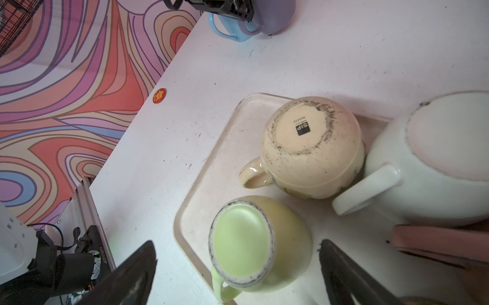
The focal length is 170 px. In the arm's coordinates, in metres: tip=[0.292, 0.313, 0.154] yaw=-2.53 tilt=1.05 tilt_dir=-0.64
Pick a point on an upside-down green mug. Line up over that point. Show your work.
Upside-down green mug: at (254, 238)
Going straight down, the gripper lands at: (257, 249)
Offset right in the picture ≈ -0.003 m
Offset up in the picture ≈ 0.007 m
Picture right, in the arm's axes = (cos(yaw), sin(yaw)) = (cos(-2.53), sin(-2.53)) = (-0.819, -0.574)
Picture up, in the arm's axes = (-sin(yaw), cos(yaw)) = (0.574, -0.819)
Move = offset right × picture right + offset up × picture up = -0.003 × (-0.819, -0.574) + 0.007 × (0.574, -0.819) = (0.006, -0.004) m
New position = tip + move = (0.292, 0.313) + (0.006, -0.004) = (0.298, 0.309) m
Length of the move = √(0.006² + (-0.004)²) = 0.007 m
Lined up to begin with (within 0.02 m)? 0.007 < 0.02, so yes
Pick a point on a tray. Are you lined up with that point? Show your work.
Tray: at (222, 184)
Going straight down, the gripper lands at: (257, 249)
Offset right in the picture ≈ -0.094 m
Offset up in the picture ≈ 0.089 m
Picture right, in the arm's axes = (cos(yaw), sin(yaw)) = (cos(-2.53), sin(-2.53)) = (-0.819, -0.574)
Picture up, in the arm's axes = (-sin(yaw), cos(yaw)) = (0.574, -0.819)
Move = offset right × picture right + offset up × picture up = -0.094 × (-0.819, -0.574) + 0.089 × (0.574, -0.819) = (0.128, -0.019) m
New position = tip + move = (0.292, 0.313) + (0.128, -0.019) = (0.420, 0.294) m
Length of the move = √(0.128² + (-0.019)²) = 0.129 m
Lined up (within 0.02 m)? 0.129 ≥ 0.02, so no
